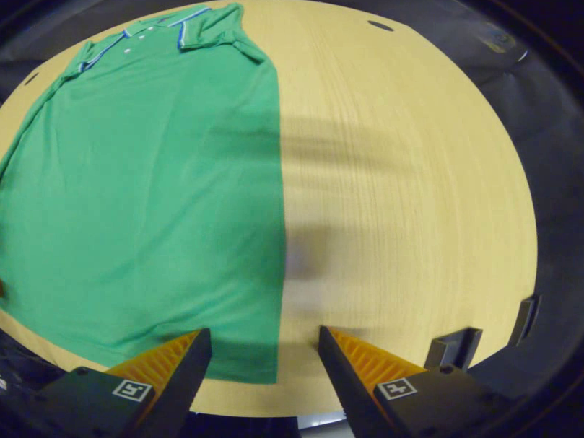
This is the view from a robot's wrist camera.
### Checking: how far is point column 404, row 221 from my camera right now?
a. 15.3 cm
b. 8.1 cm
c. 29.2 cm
a

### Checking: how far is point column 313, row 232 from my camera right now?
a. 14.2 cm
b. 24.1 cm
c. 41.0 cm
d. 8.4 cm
a

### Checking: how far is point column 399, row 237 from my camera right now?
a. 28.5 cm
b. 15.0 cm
b

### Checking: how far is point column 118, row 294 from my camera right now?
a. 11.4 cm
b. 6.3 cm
a

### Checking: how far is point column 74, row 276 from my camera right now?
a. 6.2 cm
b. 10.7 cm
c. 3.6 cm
b

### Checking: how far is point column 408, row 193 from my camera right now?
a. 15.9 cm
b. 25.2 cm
a

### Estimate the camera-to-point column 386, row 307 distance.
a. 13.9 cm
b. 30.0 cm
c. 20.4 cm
a

